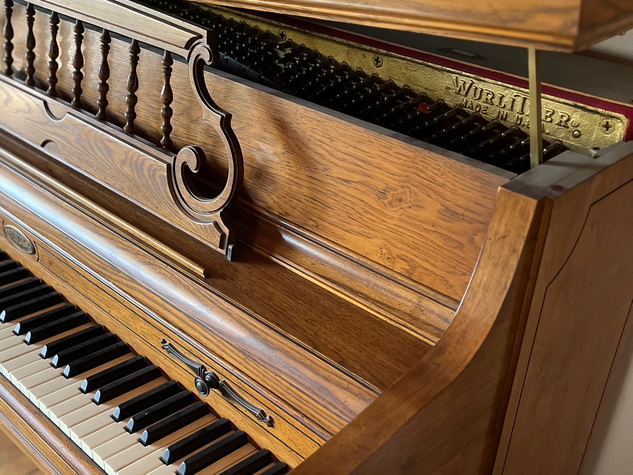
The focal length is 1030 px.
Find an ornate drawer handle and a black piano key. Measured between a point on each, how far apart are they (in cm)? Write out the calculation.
Ornate drawer handle: pixel (215, 382), depth ≈ 105.2 cm
Black piano key: pixel (195, 441), depth ≈ 103.7 cm
Gap in the image plane ≈ 6.1 cm
Depth gap = 105.2 − 103.7 = 1.5 cm
Distance = √(gap in the image plane² + depth gap²) = √(6.1² + 1.5²) = 6.3 cm
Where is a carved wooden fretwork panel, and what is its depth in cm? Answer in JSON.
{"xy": [69, 113], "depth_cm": 126.0}
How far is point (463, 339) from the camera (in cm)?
86.3
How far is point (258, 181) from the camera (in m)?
1.079
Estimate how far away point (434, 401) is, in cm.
84.3
